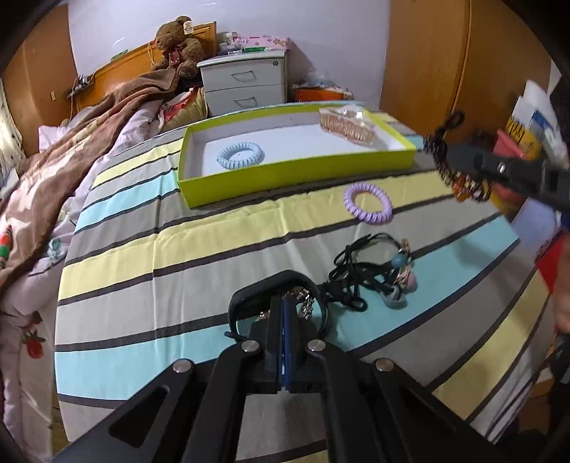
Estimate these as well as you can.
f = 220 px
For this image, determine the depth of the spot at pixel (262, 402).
approximately 10.9cm
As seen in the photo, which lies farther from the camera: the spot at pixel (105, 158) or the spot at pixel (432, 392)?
the spot at pixel (105, 158)
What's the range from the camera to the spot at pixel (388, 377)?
approximately 5.7cm
